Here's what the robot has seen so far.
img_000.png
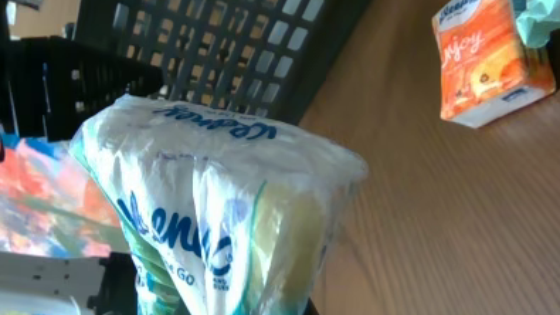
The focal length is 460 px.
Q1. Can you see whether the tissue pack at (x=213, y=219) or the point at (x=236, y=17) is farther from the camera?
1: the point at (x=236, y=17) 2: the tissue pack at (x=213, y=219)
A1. 1

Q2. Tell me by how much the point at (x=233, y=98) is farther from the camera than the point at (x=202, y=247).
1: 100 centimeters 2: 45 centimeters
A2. 2

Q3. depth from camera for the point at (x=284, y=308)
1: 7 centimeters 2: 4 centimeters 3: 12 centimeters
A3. 1

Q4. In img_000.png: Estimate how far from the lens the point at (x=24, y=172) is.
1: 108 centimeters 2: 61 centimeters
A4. 1

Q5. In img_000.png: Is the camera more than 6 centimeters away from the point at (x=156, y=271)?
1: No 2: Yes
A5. 2

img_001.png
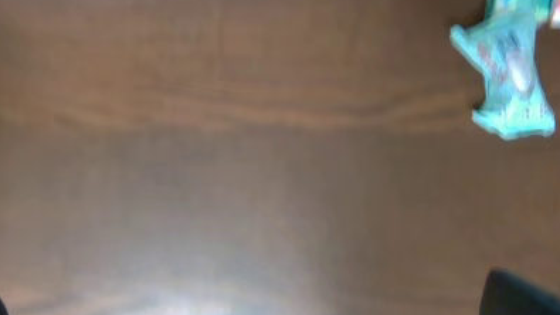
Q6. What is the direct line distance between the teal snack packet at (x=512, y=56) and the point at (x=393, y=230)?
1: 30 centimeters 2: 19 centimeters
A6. 2

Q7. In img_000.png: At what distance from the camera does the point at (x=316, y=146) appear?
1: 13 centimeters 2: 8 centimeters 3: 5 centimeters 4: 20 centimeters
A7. 2

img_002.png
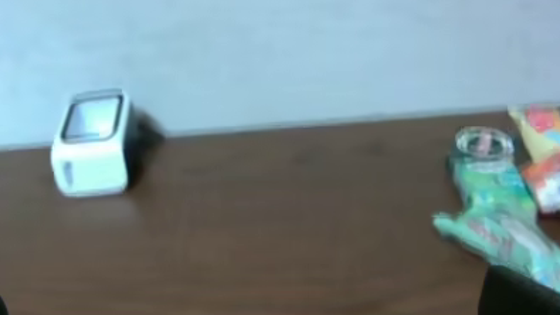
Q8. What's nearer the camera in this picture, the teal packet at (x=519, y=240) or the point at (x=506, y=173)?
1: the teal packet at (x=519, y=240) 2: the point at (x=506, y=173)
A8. 1

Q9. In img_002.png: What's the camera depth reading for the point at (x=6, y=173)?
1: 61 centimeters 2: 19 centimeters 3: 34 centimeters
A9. 1

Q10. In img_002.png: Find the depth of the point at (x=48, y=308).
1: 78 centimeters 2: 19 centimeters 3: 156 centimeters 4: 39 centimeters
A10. 4

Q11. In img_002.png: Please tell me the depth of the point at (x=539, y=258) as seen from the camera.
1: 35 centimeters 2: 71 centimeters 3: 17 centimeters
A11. 1

